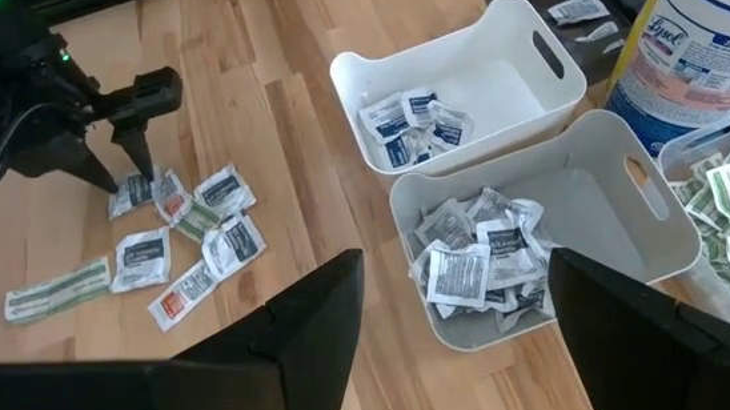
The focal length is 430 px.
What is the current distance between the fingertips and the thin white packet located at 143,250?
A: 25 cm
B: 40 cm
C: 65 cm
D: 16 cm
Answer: B
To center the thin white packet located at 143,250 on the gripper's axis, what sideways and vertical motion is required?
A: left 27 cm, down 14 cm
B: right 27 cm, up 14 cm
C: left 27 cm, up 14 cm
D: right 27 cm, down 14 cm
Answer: A
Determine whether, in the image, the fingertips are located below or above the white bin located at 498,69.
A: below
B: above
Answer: A
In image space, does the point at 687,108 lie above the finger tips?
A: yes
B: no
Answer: A
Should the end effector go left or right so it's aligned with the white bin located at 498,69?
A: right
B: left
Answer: A
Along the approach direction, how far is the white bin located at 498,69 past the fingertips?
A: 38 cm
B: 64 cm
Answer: A
